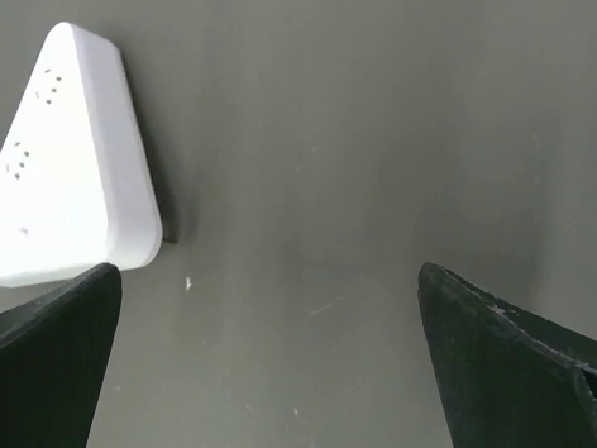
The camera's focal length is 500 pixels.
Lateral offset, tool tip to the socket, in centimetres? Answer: 9.4 to the left
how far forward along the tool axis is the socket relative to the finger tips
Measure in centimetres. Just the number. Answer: 6.6
